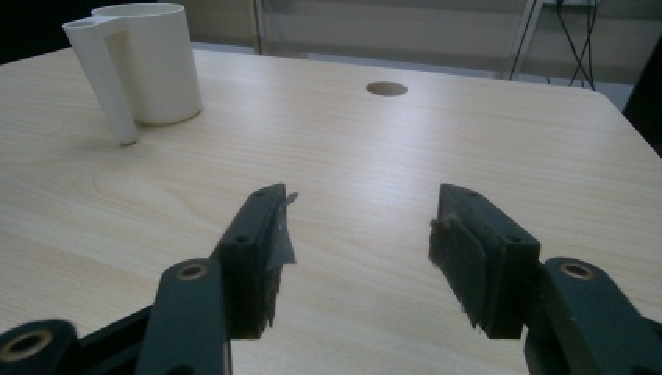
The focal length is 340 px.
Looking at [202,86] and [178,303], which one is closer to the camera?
[178,303]

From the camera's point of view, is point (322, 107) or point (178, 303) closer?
point (178, 303)

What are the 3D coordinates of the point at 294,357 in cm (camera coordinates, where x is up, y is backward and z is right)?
(-7.3, -14.7, -1.5)

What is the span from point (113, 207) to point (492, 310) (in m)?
0.239

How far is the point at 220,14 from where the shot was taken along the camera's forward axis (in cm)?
163.2

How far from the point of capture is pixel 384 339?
0.153 meters

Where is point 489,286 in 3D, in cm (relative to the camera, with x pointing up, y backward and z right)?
(-2.2, -7.5, 3.6)

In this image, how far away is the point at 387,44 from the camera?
147.1 cm

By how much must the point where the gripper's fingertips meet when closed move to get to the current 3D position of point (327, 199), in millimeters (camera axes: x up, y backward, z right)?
(1, -123, -11)

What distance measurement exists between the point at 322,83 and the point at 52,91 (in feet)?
1.042

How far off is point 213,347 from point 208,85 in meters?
0.415

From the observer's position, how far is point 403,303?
6.62 inches

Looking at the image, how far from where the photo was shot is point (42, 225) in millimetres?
213

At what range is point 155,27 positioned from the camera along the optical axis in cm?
27.5

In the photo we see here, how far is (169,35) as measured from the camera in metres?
0.286

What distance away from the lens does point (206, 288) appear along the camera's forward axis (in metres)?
0.062

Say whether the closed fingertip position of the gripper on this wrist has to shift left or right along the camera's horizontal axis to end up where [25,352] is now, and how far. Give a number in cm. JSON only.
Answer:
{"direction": "left", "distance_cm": 5.5}

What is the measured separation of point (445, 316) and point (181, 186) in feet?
0.637

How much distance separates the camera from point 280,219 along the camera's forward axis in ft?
0.306

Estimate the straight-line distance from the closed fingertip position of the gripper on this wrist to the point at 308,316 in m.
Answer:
0.076

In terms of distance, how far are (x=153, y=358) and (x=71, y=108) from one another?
1.345ft

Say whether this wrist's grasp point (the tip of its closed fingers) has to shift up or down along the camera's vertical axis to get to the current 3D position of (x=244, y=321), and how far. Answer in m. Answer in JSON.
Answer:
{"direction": "down", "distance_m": 0.021}

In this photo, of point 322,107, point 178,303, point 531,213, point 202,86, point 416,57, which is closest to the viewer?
point 178,303

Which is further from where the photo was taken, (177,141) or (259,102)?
(259,102)

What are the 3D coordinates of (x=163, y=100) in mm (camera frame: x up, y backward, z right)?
(81, -309, -153)

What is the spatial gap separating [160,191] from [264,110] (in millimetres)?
149

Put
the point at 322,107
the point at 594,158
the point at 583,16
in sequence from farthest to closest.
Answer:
the point at 583,16, the point at 322,107, the point at 594,158
